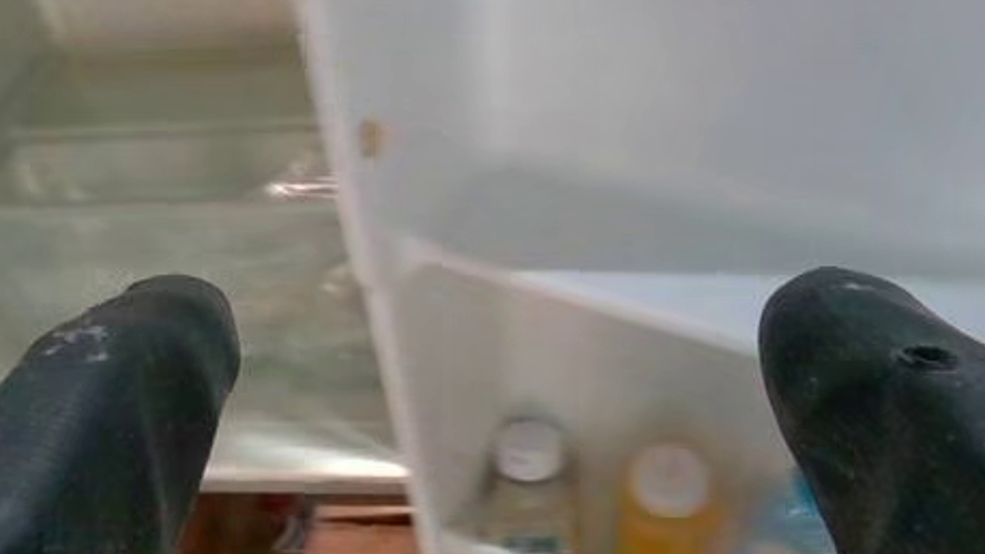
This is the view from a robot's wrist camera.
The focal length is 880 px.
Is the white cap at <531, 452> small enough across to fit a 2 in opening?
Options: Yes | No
Yes

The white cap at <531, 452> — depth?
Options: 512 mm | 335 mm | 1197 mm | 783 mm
512 mm

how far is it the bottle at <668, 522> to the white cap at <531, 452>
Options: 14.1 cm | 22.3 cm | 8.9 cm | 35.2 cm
8.9 cm

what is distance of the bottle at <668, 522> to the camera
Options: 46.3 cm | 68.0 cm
46.3 cm

